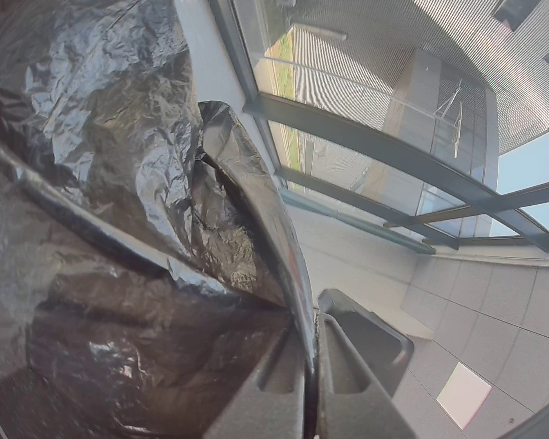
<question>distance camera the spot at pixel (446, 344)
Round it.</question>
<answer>Close to 1.85 m.</answer>
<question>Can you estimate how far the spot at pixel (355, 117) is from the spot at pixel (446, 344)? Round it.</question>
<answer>That's roughly 2.99 m.</answer>
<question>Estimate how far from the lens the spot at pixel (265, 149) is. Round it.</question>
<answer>2.04 m.</answer>
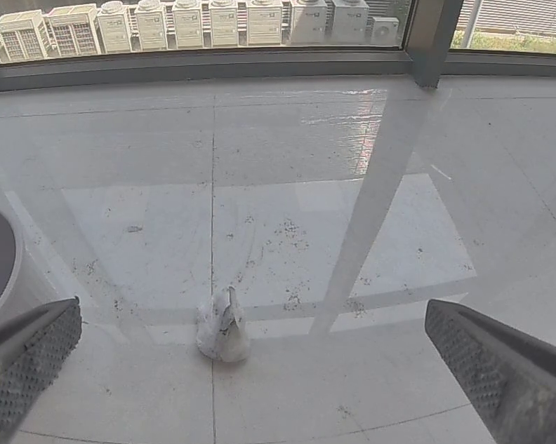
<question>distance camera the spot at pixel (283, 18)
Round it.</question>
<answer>Close to 0.96 m.</answer>
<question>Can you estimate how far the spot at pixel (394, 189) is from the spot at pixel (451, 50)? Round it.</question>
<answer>That's roughly 0.66 m.</answer>
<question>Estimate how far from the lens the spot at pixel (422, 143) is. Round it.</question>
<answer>0.88 m.</answer>
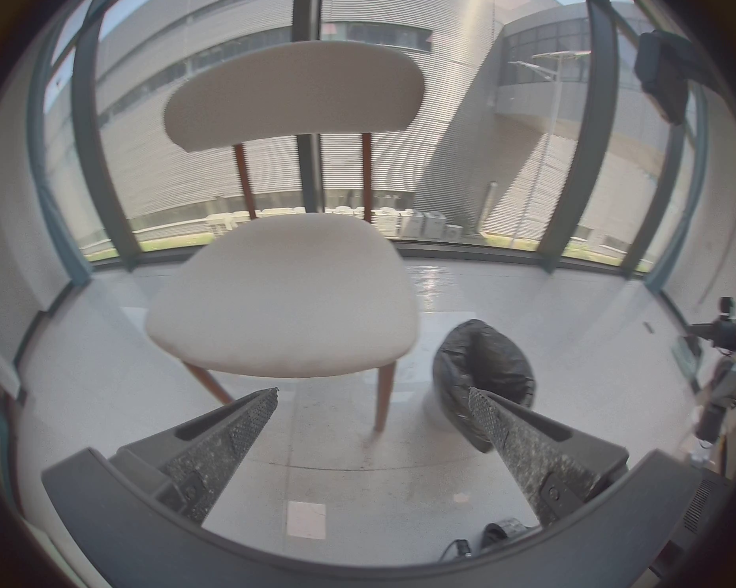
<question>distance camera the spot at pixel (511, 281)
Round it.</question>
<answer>Close to 0.99 m.</answer>
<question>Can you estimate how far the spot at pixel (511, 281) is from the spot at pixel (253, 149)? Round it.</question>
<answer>That's roughly 1.43 m.</answer>
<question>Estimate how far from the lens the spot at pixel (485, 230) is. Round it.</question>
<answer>1.06 m.</answer>
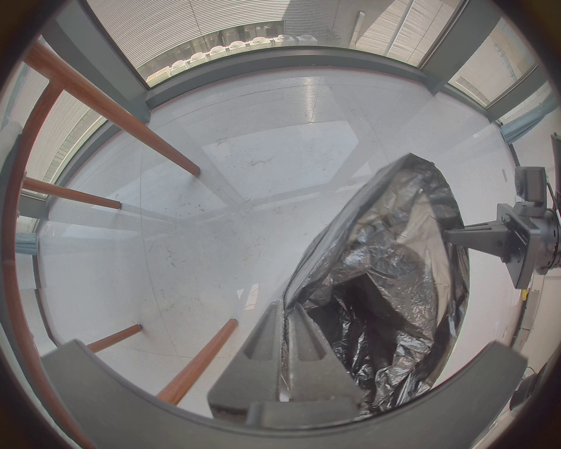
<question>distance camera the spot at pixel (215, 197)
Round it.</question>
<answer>Close to 0.37 m.</answer>
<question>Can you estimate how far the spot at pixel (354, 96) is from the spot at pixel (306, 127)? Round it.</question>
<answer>That's roughly 0.26 m.</answer>
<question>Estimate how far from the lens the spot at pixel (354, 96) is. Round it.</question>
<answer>0.41 m.</answer>
